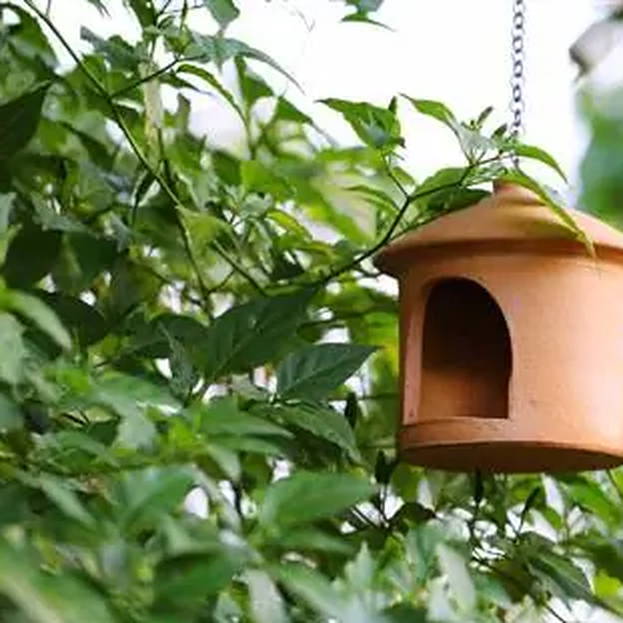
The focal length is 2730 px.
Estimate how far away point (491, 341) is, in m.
1.860
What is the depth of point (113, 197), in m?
1.840
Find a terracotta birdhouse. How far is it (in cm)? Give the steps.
Position in the image: (515, 339)
Endpoints: (511, 185), (519, 471)
Span in the image = sqrt((519 - 511)**2 + (471 - 185)**2) = 286 px
Real span ~ 18.0 cm
Distance = focal length * real span / span in the image = 2730 * 18.0 / 286 = 171.8 cm
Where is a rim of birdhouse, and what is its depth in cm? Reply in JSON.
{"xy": [513, 235], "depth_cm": 167.4}
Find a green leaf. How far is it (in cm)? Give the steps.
Position in the image: (309, 499)
Endpoints: (261, 511), (369, 483)
Span in the image = sqrt((369 - 261)**2 + (511 - 483)**2) = 112 px
Real span ~ 5.6 cm
Distance = focal length * real span / span in the image = 2730 * 5.6 / 112 = 136.5 cm
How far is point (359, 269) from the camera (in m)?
1.828
